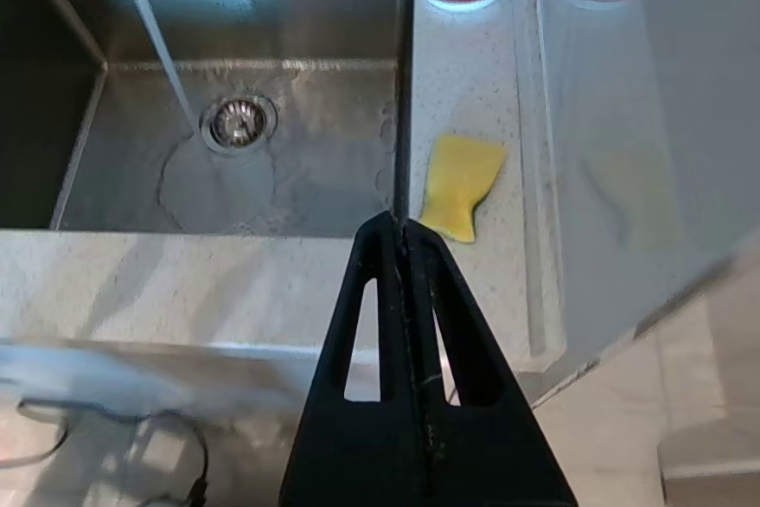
For a person facing the camera, which one is on their left, the drain or the yellow sponge? Answer: the yellow sponge
Seen from in front of a backlit sign showing this photo, does the drain appear to the right or left of the yellow sponge? Answer: left
If a depth map placed the yellow sponge at the distance where the drain really is, would the mapped distance for the yellow sponge be too low or too high? Answer: too high
